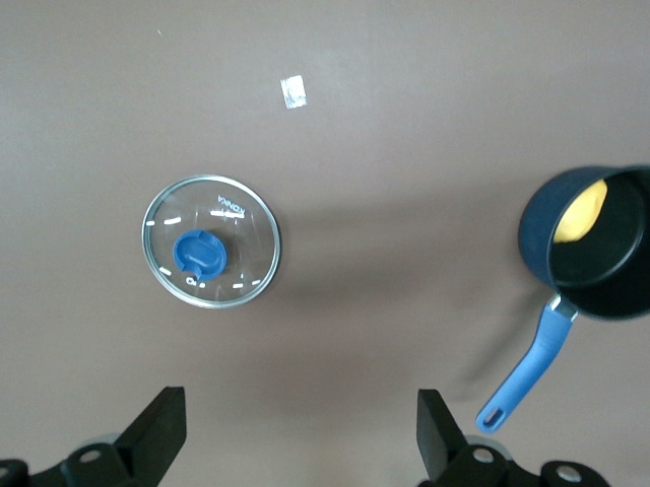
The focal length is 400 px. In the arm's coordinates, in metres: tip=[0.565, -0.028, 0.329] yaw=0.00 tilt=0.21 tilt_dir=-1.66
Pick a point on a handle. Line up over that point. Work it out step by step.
Handle: pixel (559, 315)
Going straight down, the gripper lands at: (324, 217)
Gap right in the picture ≈ 0.263 m
Gap up in the picture ≈ -0.098 m
Picture right, in the arm's axes = (cos(yaw), sin(yaw)) = (cos(0.00), sin(0.00)) = (1.000, 0.000)
Picture up, in the arm's axes = (-sin(yaw), cos(yaw)) = (0.000, 1.000)
Move = gap right · picture right + gap up · picture up = 0.263 · (1.000, 0.000) + (-0.098) · (0.000, 1.000) = (0.263, -0.098) m
Goal = tip + move = (0.565, -0.028) + (0.263, -0.098) = (0.828, -0.126) m
Distance to move = √(0.263² + (-0.098)²) = 0.281 m
Lined up before moving (within 0.02 m)? 0.281 ≥ 0.02, so no
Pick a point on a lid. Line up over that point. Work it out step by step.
Lid: pixel (210, 233)
Going straight down, the gripper lands at: (324, 217)
Gap right in the picture ≈ -0.127 m
Gap up in the picture ≈ -0.007 m
Picture right, in the arm's axes = (cos(yaw), sin(yaw)) = (cos(0.00), sin(0.00)) = (1.000, 0.000)
Picture up, in the arm's axes = (-sin(yaw), cos(yaw)) = (0.000, 1.000)
Move = gap right · picture right + gap up · picture up = -0.127 · (1.000, 0.000) + (-0.007) · (0.000, 1.000) = (-0.127, -0.007) m
Goal = tip + move = (0.565, -0.028) + (-0.127, -0.007) = (0.438, -0.035) m
Distance to move = √((-0.127)² + (-0.007)²) = 0.127 m
Lined up before moving (within 0.02 m)? 0.127 ≥ 0.02, so no
